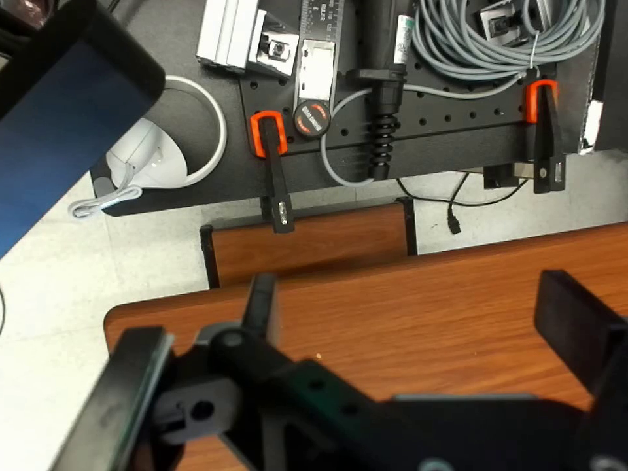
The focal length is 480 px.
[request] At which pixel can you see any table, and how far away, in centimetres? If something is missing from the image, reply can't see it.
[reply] (420, 314), 48.6 cm
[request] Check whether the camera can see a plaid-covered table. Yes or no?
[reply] No
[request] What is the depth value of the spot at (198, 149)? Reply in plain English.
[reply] 42.9 cm or so.
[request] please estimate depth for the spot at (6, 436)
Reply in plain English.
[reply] It's roughly 120.8 cm from the lens.
